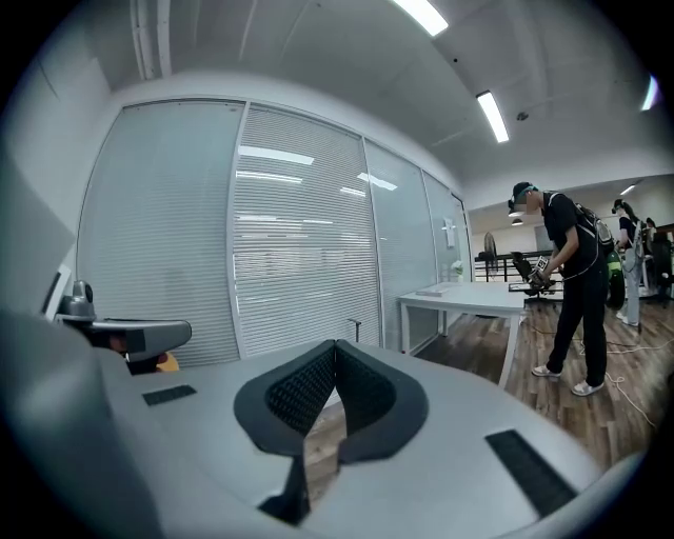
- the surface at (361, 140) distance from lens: 120.5 centimeters
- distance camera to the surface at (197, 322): 59.3 centimeters
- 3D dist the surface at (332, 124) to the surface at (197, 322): 161.7 centimeters
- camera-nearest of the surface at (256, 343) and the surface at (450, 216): The surface at (256, 343)
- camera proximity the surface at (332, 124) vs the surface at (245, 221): The surface at (245, 221)
